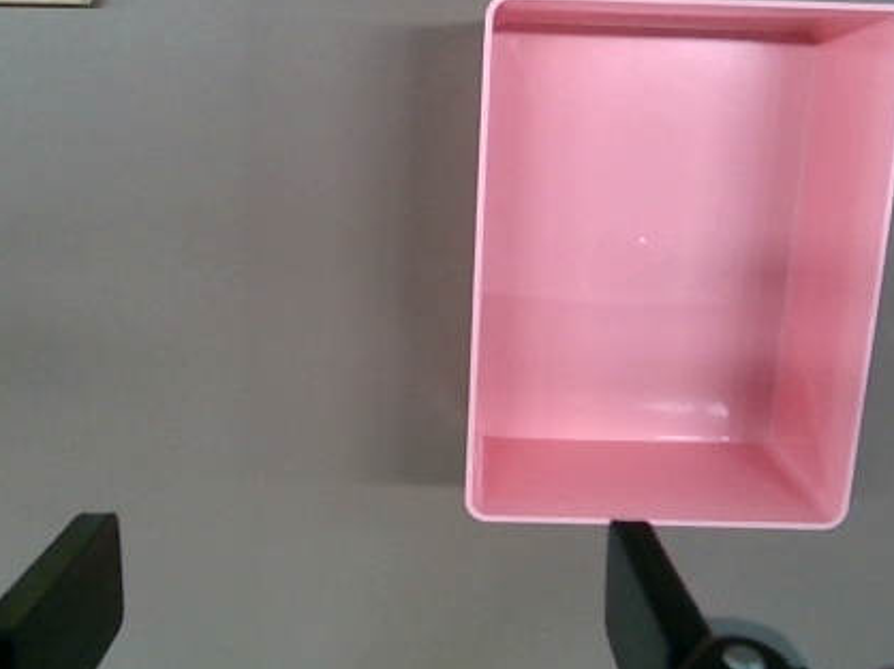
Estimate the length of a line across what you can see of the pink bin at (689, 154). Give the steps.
Physical size ≈ 25.2 cm
Edges: (477, 254), (879, 270)
Apparent size = √((879 − 477)² + (270 − 254)²) = 402 px
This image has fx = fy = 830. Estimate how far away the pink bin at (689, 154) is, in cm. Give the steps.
Depth = focal length × physical size ÷ apparent size = 830 × 25.2 ÷ 402 = 52.0 cm
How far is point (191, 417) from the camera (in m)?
0.611
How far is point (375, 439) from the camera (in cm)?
61.4
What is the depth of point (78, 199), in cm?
57.9
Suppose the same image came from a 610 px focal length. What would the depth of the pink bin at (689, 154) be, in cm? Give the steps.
Depth = focal length × physical size ÷ apparent size = 610 × 25.2 ÷ 402 = 38.2 cm
